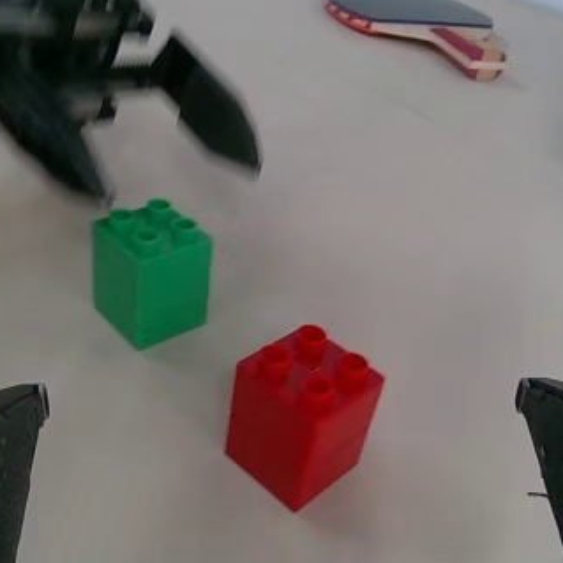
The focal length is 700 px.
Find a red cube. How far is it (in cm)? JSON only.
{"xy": [306, 394], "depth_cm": 19.0}
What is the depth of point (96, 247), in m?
0.254
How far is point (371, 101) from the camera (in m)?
0.489
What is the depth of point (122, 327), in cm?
26.0
